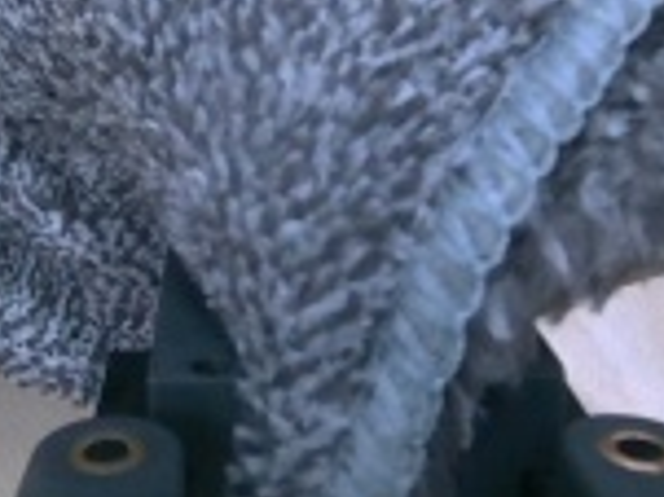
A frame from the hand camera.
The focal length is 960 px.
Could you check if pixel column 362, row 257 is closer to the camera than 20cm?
Yes.
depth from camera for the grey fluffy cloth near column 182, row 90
It's roughly 8.5cm from the lens.
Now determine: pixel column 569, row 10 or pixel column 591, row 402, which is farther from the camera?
Looks like pixel column 591, row 402.
